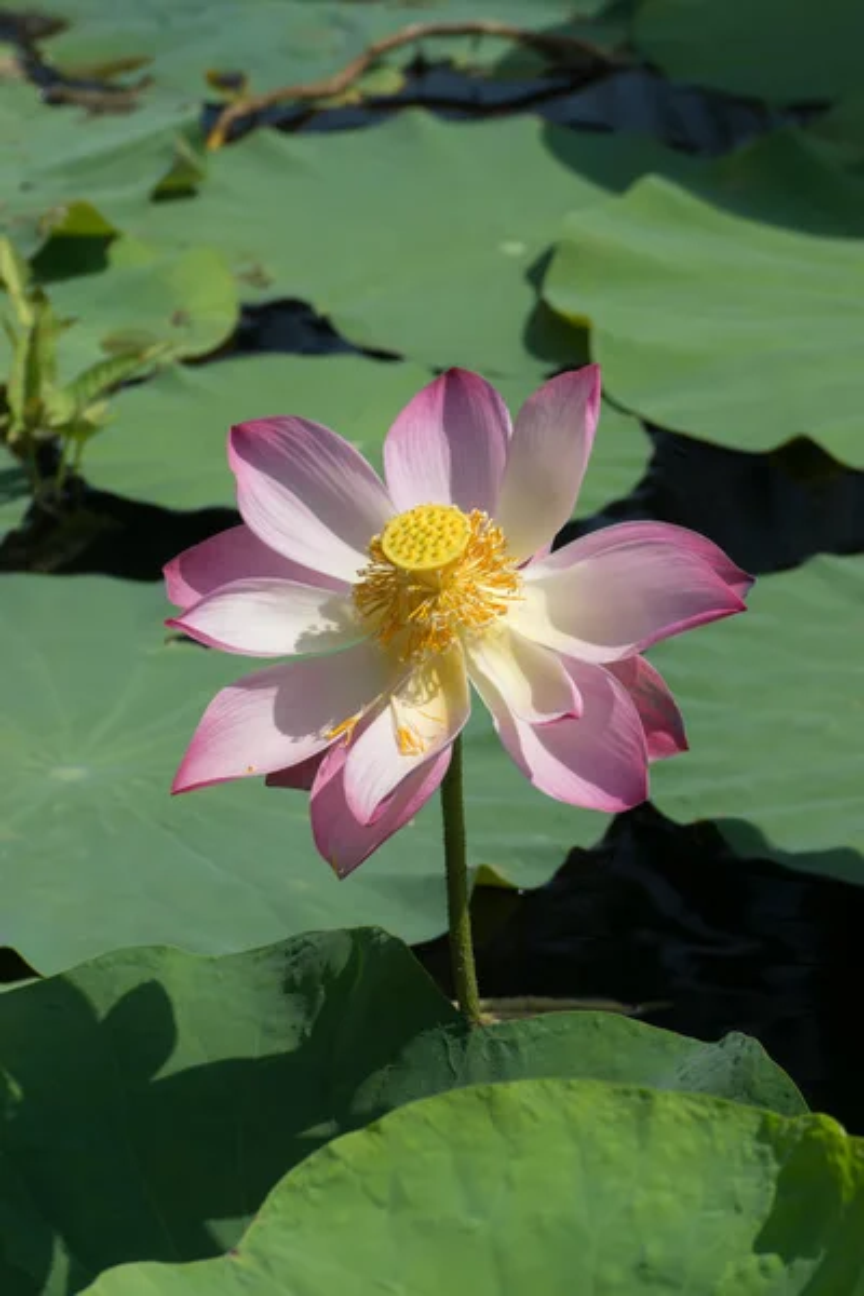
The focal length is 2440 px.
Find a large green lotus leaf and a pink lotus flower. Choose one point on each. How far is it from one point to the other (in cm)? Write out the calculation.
Large green lotus leaf: pixel (407, 230), depth ~ 155.8 cm
Pink lotus flower: pixel (437, 612), depth ~ 82.9 cm
Gap in the image plane ~ 25.6 cm
Depth gap = 155.8 - 82.9 = 72.9 cm
Straight-line distance = sqrt(gap in the image plane**2 + depth gap**2) = sqrt(25.6**2 + 72.9**2) = 77.3 cm
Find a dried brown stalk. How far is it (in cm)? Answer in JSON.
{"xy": [398, 42], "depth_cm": 187.6}
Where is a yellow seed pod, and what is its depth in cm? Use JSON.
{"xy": [426, 536], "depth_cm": 82.5}
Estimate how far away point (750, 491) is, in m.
1.314
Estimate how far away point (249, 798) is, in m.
1.061
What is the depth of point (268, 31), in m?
1.989
